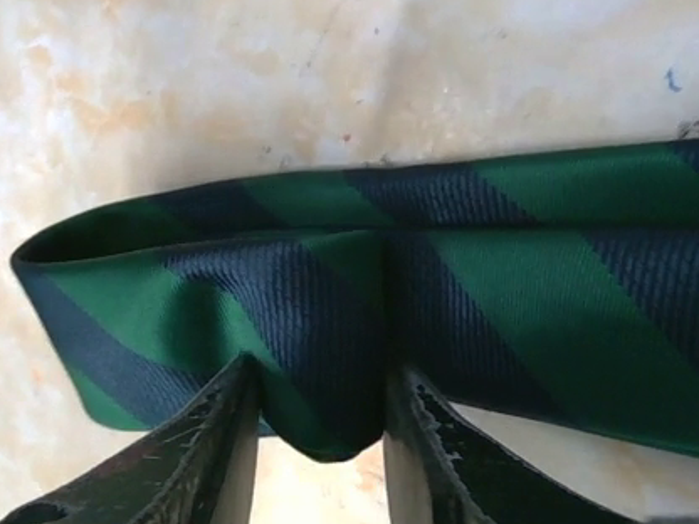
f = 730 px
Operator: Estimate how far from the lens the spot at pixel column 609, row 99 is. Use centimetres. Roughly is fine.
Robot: Roughly 12 cm.
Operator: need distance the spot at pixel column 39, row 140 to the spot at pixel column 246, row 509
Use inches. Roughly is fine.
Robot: Around 6 in, point to point.
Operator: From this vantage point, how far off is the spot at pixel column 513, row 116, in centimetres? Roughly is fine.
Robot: It's roughly 13 cm from the lens.
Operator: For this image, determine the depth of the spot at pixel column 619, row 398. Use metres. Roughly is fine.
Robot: Roughly 0.11 m.
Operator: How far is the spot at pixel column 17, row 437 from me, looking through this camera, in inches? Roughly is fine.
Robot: 12 in.
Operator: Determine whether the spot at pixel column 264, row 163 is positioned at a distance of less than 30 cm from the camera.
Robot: Yes
